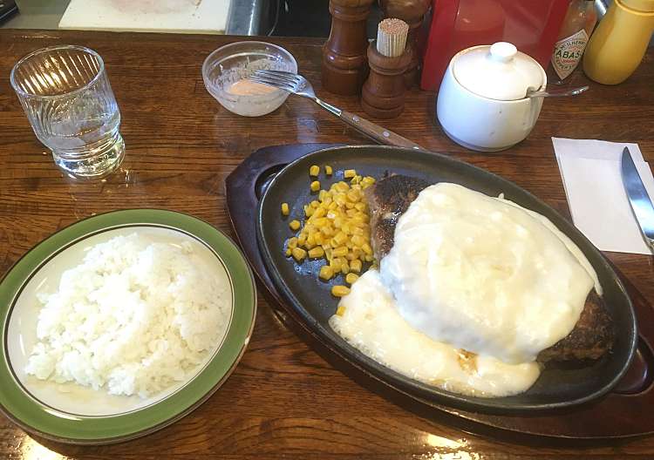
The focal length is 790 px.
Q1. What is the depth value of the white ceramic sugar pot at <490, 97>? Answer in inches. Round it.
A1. The white ceramic sugar pot at <490, 97> sits about 25 in away.

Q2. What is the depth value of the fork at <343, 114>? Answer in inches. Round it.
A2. The fork at <343, 114> sits about 27 in away.

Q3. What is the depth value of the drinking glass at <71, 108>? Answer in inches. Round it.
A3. The drinking glass at <71, 108> sits about 25 in away.

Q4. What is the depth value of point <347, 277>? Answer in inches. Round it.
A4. Point <347, 277> sits about 23 in away.

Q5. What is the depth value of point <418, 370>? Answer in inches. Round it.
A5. Point <418, 370> sits about 21 in away.

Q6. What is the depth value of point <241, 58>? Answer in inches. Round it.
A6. Point <241, 58> sits about 29 in away.

